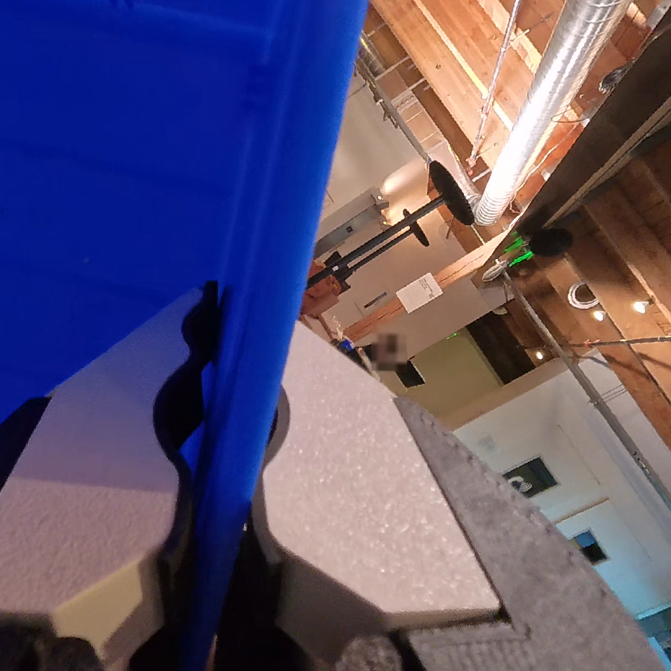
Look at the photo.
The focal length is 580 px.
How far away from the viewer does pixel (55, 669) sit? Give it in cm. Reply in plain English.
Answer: Along the camera's viewing axis, pixel (55, 669) is 5.3 centimetres out.
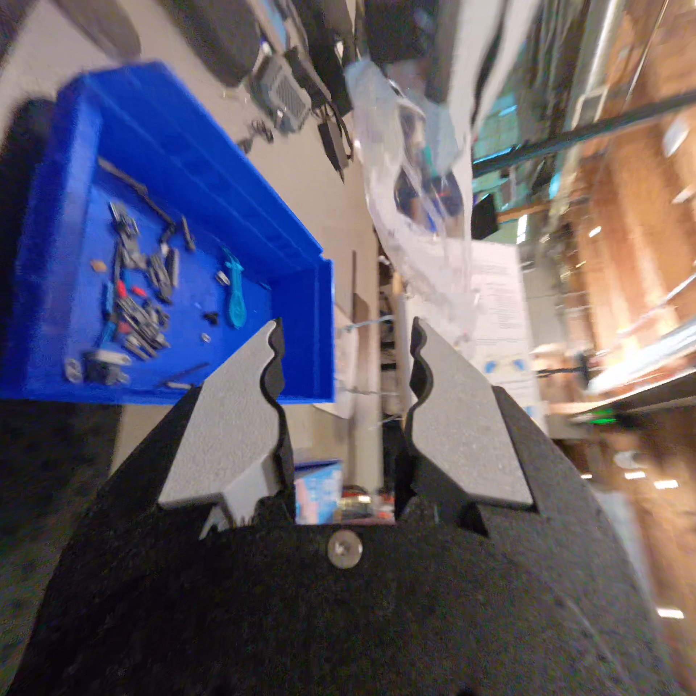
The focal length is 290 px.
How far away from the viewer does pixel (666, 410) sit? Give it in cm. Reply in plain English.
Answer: Along the camera's viewing axis, pixel (666, 410) is 427.2 centimetres out.
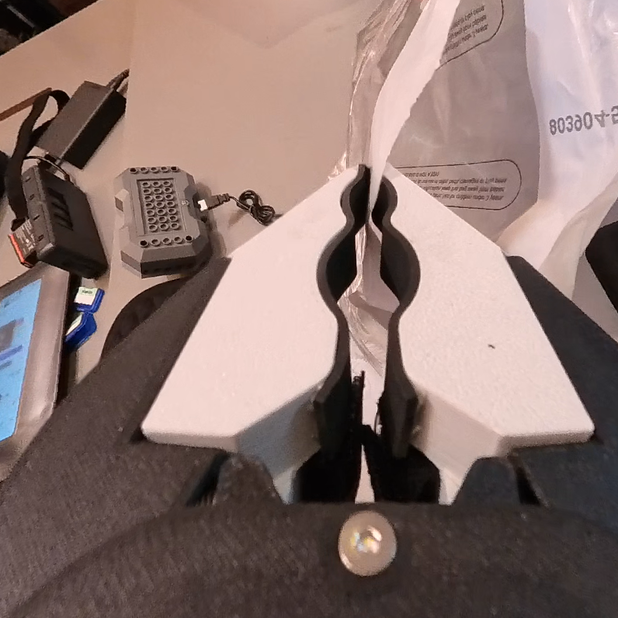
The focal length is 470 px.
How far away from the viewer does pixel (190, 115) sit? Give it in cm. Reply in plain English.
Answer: Along the camera's viewing axis, pixel (190, 115) is 48.5 centimetres out.
